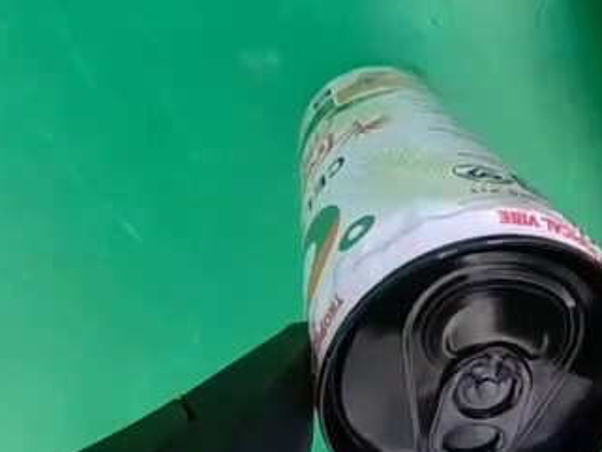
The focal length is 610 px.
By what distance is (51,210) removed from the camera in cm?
26.4

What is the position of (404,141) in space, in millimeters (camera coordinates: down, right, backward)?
(-18, 23, -132)

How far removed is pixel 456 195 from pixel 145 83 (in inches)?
6.79

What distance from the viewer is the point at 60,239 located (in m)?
0.27

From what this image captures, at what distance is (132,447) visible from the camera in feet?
0.22

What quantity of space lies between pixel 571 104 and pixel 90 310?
0.22 meters

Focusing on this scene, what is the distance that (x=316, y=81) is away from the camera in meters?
0.24

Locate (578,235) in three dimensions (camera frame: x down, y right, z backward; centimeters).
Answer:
(0.1, 4.2, -8.8)

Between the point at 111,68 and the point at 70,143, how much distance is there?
0.03m

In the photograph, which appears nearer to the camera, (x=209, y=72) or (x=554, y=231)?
(x=554, y=231)

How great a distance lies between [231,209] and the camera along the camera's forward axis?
25.8cm

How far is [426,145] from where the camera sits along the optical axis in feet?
0.42

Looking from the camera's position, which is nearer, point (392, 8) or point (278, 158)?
point (392, 8)

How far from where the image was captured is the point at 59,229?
26.7cm

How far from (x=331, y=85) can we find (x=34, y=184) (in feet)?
0.40

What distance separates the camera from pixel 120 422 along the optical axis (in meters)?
0.30

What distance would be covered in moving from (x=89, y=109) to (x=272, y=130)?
68 mm

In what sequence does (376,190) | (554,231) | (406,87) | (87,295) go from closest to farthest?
(554,231), (376,190), (406,87), (87,295)

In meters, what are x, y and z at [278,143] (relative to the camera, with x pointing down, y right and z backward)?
(-0.032, -0.008, -0.246)

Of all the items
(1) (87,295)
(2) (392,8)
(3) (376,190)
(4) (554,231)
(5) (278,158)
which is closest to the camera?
(4) (554,231)

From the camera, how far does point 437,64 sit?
22.9 cm

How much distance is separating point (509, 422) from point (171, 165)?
0.19 meters

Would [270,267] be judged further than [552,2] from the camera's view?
Yes
